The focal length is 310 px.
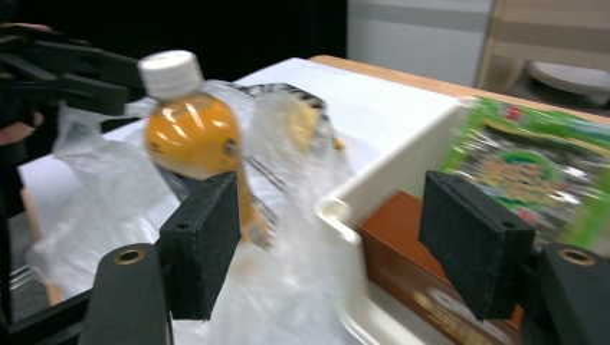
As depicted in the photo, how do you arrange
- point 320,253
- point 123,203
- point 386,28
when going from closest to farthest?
point 320,253
point 123,203
point 386,28

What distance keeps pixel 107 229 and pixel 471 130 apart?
33.8 cm

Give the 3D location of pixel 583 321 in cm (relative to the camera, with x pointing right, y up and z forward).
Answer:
(4.3, -2.3, 4.8)

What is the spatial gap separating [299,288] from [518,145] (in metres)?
0.193

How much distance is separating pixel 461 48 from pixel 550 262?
5.020ft

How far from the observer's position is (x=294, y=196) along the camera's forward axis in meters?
0.219

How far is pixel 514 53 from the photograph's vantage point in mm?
1243

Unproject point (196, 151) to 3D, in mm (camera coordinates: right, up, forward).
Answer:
(-62, 12, 179)

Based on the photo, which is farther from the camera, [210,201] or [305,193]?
[305,193]

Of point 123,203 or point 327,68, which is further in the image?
point 327,68

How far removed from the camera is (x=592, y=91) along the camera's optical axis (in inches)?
55.49

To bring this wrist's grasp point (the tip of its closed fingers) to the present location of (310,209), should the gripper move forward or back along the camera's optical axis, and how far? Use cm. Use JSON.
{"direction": "forward", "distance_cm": 9.6}

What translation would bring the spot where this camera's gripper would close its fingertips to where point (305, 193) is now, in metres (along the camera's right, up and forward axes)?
(-0.008, -0.008, 0.103)

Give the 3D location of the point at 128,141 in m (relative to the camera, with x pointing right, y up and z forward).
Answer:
(-0.250, 0.044, 0.443)

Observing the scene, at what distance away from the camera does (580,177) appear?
0.208 m

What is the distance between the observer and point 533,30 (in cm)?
116.3

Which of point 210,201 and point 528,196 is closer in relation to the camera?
point 210,201

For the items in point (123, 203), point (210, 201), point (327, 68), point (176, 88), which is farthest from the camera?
point (327, 68)

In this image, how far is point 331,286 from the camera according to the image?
19.7 cm

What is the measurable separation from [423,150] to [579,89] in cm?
170.5

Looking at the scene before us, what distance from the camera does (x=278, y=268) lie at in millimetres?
213

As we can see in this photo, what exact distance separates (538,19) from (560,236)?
4.298ft

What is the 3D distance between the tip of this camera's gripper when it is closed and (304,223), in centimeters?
10.2

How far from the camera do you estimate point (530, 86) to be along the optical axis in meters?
1.646

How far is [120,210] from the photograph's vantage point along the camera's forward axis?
1.033ft

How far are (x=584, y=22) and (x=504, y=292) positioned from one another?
144.2cm

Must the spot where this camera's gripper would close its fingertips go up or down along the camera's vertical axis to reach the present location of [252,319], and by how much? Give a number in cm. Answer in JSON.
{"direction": "down", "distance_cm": 7.7}
